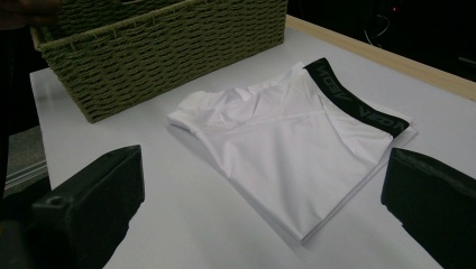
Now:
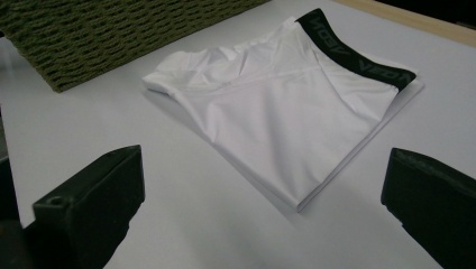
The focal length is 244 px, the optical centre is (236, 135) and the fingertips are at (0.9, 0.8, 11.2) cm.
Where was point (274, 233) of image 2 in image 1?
[281, 263]
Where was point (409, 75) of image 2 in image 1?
[403, 124]
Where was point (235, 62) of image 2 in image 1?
[249, 103]
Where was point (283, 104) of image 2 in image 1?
[291, 145]
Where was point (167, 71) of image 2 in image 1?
[189, 109]
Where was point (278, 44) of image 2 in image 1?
[288, 88]
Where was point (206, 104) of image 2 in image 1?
[223, 142]
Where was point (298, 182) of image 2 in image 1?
[302, 218]
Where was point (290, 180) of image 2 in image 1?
[295, 216]
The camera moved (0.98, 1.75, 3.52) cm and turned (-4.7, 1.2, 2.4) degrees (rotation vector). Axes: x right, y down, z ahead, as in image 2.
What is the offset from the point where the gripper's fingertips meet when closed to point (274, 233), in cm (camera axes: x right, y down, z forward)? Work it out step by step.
In image 1: (281, 263)
Lens distortion: small
With the camera's turn undone = (281, 263) rotated by (4.7, -1.2, -2.4) degrees = (279, 236)
Shift in x = 279 − 274 = 5 px, too small to triangulate
Depth ≈ 17.2 cm
Right of the camera = (x − centre x) × depth / focal length = (274 − 236) × 17.2 / 244 = 2.7 cm
Down from the camera = (y − centre y) × depth / focal length = (233 − 135) × 17.2 / 244 = 6.9 cm
Offset = (right, down, depth) − fingertips = (2.7, 6.9, 17.2) − (0.9, 0.8, 11.2) = (1.8, 6.1, 6.0) cm
Between the fingers? no
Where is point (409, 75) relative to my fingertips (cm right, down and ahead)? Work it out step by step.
In image 1: (403, 124)
Lens distortion: small
With the camera's turn undone = (403, 124) rotated by (4.7, -1.2, -2.4) degrees = (396, 97)
Shift in y = 97 − 75 = 22 px
Pixels from centre = 97 − 135 = -38 px
Depth = (focal length × move down − pixels from centre × move ahead) / shift = (244 × 1.75 − (-38) × 3.52) / 22 = (427 − (-133.76)) / 22 = 560.76 / 22 = 25.5 cm
Right of the camera = (x − centre x) × depth / focal length = (409 − 236) × 25.5 / 244 = 18.1 cm
Down from the camera = (y − centre y) × depth / focal length = (75 − 135) × 25.5 / 244 = -6.3 cm
Offset = (right, down, depth) − fingertips = (18.1, -6.3, 25.5) − (0.9, 0.8, 11.2) = (17.2, -7.1, 14.3) cm
Between the fingers? no
